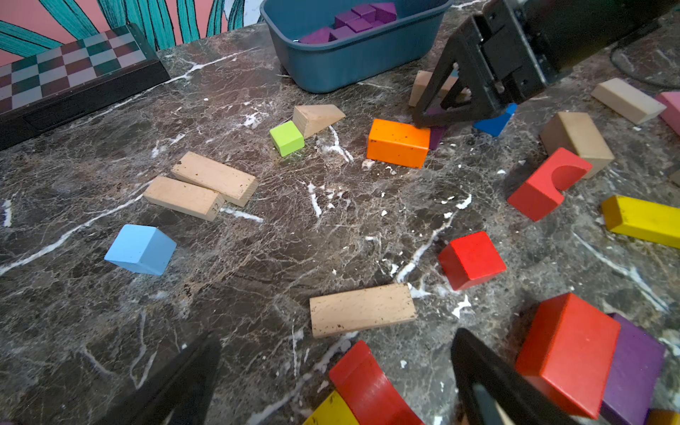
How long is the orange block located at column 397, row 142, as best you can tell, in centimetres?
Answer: approx. 5.9 centimetres
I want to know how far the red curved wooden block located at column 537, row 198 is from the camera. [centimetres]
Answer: approx. 20.3 centimetres
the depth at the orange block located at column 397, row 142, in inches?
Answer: approx. 9.2 inches
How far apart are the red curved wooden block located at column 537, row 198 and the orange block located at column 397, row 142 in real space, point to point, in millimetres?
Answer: approx. 127 millimetres
